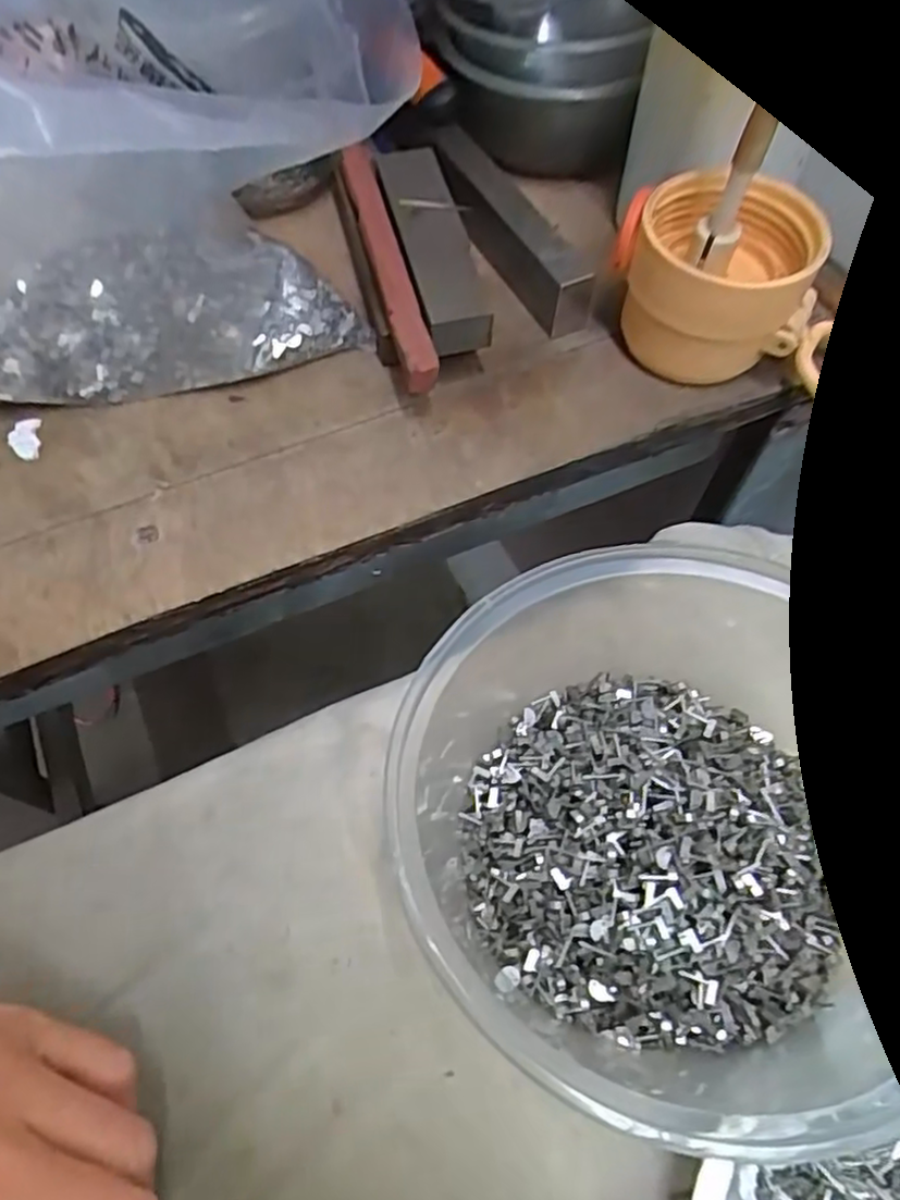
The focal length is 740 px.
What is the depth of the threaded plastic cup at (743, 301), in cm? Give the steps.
Edges: (720, 168), (720, 384)
Physical size: about 8.0 cm
Apparent size = 384 - 168 = 216 px
Distance from the camera = focal length * physical size / apparent size = 740 * 8.0 / 216 = 27.4 cm
